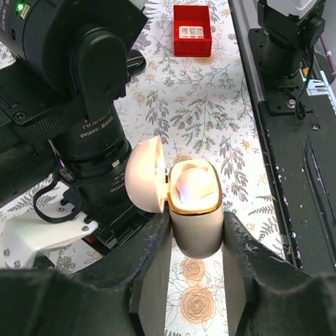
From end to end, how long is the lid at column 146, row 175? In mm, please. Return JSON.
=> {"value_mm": 30}
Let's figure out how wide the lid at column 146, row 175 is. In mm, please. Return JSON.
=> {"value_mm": 16}
